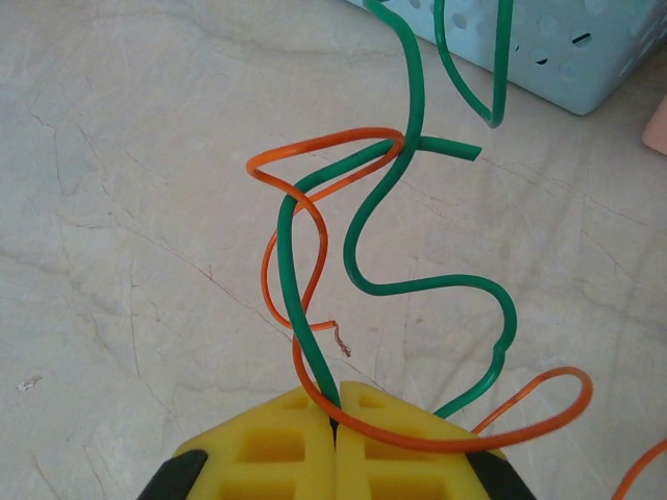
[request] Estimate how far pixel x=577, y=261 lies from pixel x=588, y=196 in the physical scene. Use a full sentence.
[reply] Pixel x=588, y=196 and pixel x=577, y=261 sit about 3.2 cm from each other.
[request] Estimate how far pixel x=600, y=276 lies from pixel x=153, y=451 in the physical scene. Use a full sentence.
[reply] Pixel x=153, y=451 and pixel x=600, y=276 sit about 18.4 cm from each other.
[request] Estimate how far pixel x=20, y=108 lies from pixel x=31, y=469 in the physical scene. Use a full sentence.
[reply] Pixel x=31, y=469 and pixel x=20, y=108 sit about 23.5 cm from each other.
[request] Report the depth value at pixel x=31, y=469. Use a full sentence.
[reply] Seen from the camera, pixel x=31, y=469 lies at a depth of 16.1 cm.
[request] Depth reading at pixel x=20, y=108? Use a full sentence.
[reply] In camera coordinates, pixel x=20, y=108 has a depth of 27.5 cm.
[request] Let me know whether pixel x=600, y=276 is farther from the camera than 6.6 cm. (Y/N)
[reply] Y
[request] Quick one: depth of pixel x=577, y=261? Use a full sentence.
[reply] The camera is separated from pixel x=577, y=261 by 16.0 cm.
